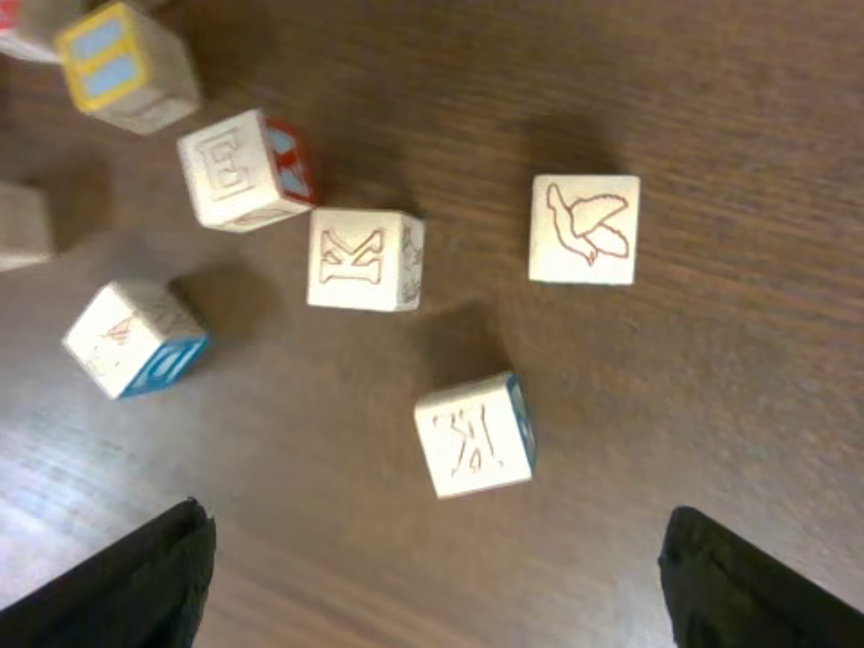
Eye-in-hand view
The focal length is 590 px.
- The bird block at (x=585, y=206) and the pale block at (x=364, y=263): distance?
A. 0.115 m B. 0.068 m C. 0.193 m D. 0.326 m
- B.
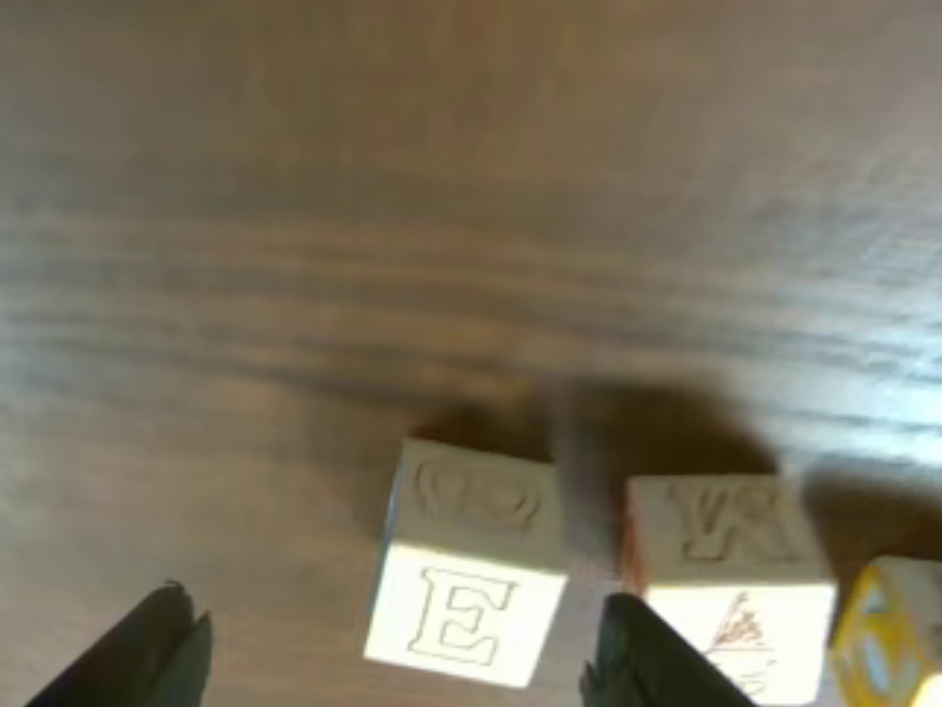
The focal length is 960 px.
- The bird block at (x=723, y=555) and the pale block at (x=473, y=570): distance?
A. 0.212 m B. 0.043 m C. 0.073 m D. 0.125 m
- B.
